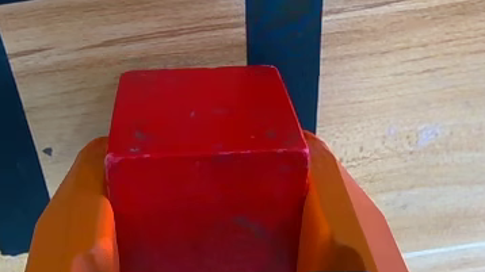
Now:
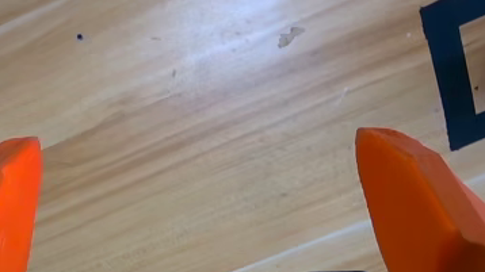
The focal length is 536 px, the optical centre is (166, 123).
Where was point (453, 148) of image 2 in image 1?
[4, 250]
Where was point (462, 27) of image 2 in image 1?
[1, 10]
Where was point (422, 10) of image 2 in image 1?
out of view
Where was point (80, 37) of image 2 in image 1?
out of view
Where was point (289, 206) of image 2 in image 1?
out of view
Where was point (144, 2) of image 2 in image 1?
out of view
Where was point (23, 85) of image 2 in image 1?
out of view
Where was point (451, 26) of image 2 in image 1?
out of view
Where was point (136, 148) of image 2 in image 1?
out of view
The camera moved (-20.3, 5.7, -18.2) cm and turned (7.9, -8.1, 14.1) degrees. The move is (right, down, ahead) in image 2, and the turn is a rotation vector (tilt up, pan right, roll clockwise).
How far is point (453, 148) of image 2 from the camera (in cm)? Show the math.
Match in image 1: (4, 250)
Lens distortion: small
Corrected for the turn = (4, 250) rotated by (-7.9, 8.1, -14.1) degrees = (123, 353)
Disparity in x = 123 - 453 = -330 px
Pixels from centre = 123 - 166 = -43 px
Depth = (focal length * move right - pixels from centre * move ahead) / disparity = (536 * (-20.3) - (-43) * (-18.2)) / (-330) = (-10880.8 - 782.6) / (-330) = -11663.4 / (-330) = 35.3 cm
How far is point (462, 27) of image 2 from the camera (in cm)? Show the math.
Match in image 1: (1, 10)
Lens distortion: small
Corrected for the turn = (1, 10) rotated by (-7.9, 8.1, -14.1) degrees = (70, 120)
Disparity in x = 70 - 462 = -392 px
Pixels from centre = 70 - 166 = -96 px
Depth = (focal length * move right - pixels from centre * move ahead) / disparity = (536 * (-20.3) - (-96) * (-18.2)) / (-392) = (-10880.8 - 1747.2) / (-392) = -12628 / (-392) = 32.2 cm
